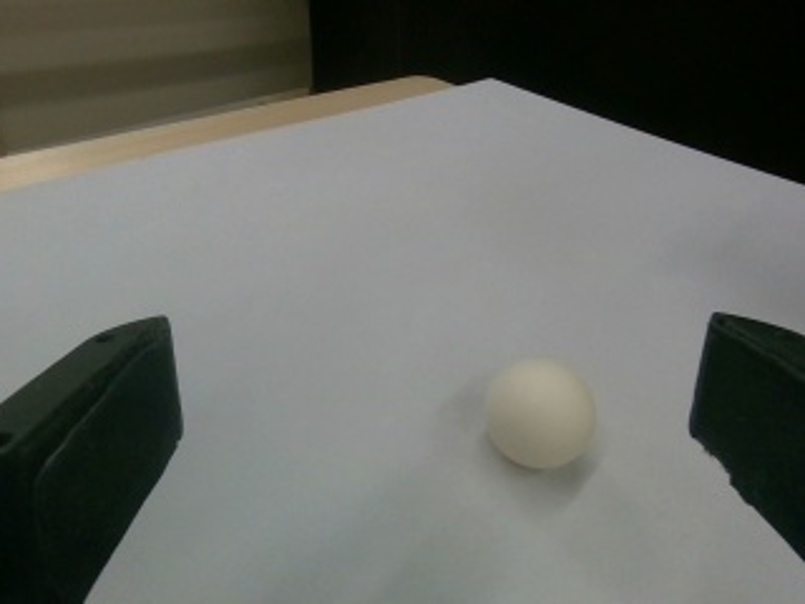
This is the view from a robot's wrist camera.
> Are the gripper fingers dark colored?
Yes, both fingers are a very dark, nearly black color.
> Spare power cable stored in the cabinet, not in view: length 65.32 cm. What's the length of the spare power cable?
65.32 cm
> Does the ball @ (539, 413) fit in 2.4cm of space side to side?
no
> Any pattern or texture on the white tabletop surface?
No, it looks smooth and plain, with only soft shadows on it.
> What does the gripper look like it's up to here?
It looks like it's lining up to grasp the small round object between its open jaws.
